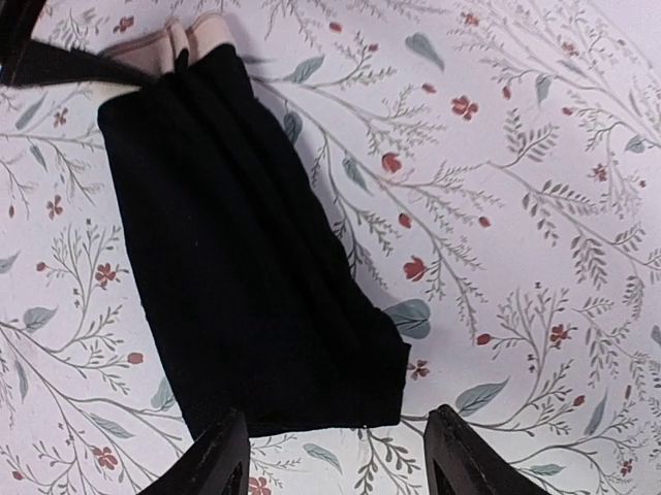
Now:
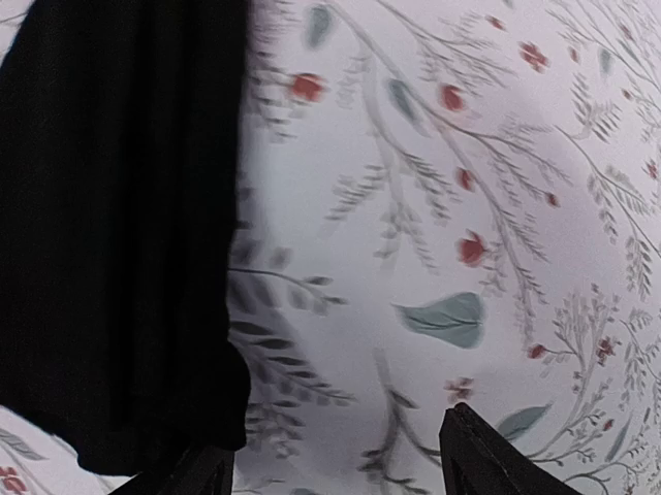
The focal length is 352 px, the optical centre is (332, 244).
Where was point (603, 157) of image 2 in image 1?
[539, 175]
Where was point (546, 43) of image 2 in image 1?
[477, 92]
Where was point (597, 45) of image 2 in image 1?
[533, 75]
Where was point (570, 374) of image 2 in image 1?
[523, 356]
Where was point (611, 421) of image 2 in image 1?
[582, 397]
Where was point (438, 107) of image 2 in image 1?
[380, 172]
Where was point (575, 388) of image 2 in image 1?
[531, 368]
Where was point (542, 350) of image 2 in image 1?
[489, 337]
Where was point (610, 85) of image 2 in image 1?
[548, 108]
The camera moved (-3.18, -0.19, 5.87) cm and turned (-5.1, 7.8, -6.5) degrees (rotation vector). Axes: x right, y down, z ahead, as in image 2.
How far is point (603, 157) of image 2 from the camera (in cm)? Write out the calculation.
Match in image 1: (539, 175)
Lens distortion: too large to triangulate
Estimated depth ≈ 13.4 cm
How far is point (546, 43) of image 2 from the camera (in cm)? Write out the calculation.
Match in image 1: (477, 92)
Lens distortion: too large to triangulate
Estimated depth ≈ 13.1 cm
